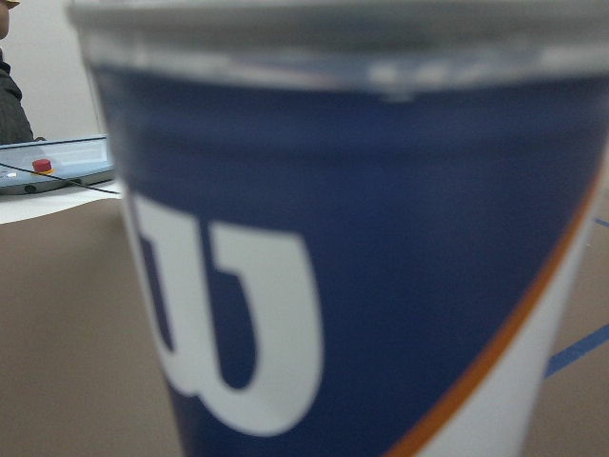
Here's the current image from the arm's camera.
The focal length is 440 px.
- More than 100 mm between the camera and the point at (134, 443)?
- yep
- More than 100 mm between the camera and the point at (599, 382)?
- yep
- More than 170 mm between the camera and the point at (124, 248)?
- yep
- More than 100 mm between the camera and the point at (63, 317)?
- yep
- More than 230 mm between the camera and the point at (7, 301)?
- yep
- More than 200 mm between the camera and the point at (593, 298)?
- yep
